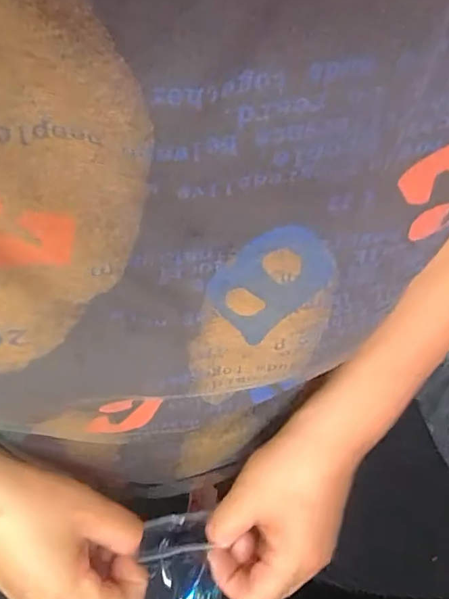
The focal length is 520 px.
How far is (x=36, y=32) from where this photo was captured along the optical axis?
0.434 feet

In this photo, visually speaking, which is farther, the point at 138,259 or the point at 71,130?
the point at 138,259

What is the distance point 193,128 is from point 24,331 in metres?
0.09

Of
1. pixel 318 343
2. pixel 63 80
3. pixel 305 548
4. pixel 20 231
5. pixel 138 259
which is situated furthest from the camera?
pixel 305 548

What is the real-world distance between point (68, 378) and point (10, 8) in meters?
0.13

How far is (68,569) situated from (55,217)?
0.636 feet

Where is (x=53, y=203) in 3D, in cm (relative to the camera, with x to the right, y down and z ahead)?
(-5.4, -2.9, 16.7)

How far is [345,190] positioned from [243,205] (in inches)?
1.42

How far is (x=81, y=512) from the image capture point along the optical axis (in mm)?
273

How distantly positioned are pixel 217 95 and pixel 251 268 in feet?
0.23

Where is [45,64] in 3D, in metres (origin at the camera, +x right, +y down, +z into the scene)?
(-0.045, -0.056, 0.138)

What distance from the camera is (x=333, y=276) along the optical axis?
0.22 meters

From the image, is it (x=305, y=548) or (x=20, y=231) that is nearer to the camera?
(x=20, y=231)

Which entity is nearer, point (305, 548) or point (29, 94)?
point (29, 94)

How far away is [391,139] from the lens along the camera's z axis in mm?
185

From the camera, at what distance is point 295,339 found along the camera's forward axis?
0.764 feet

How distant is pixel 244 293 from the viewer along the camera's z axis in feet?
0.71

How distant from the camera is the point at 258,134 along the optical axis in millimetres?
169

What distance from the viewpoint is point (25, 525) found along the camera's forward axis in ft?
0.84

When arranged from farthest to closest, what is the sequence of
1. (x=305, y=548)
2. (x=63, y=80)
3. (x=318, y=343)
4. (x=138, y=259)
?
(x=305, y=548) > (x=318, y=343) > (x=138, y=259) > (x=63, y=80)

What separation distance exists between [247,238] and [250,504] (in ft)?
0.62

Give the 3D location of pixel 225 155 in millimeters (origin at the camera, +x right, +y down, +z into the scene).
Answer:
(-1, -42, 170)

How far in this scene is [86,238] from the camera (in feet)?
0.58
